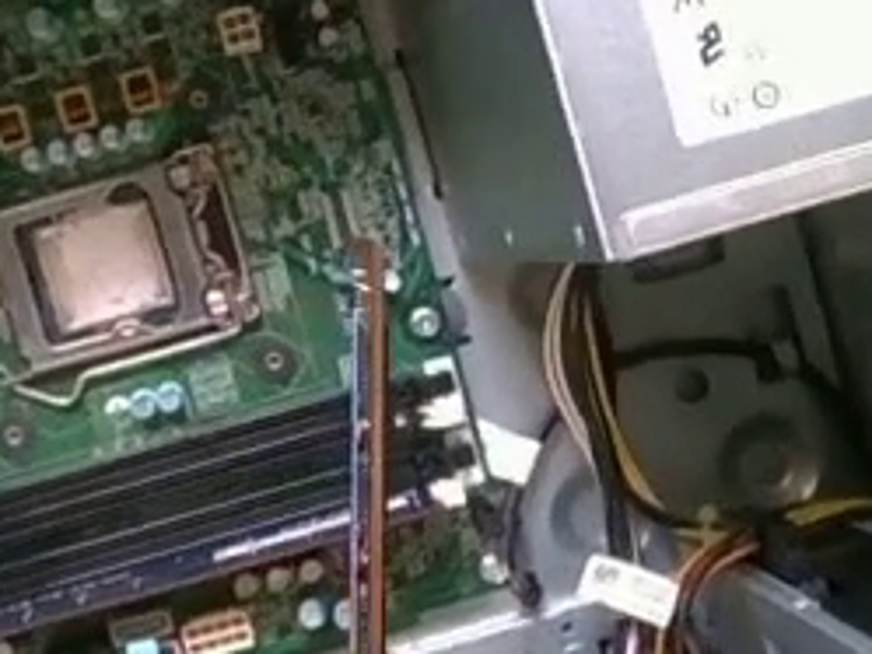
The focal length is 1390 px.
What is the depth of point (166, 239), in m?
0.379
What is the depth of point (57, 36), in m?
0.380
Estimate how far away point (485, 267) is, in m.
0.396
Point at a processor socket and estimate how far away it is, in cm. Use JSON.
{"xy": [127, 267], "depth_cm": 38.0}
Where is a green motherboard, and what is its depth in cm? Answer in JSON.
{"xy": [50, 138], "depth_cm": 38.1}
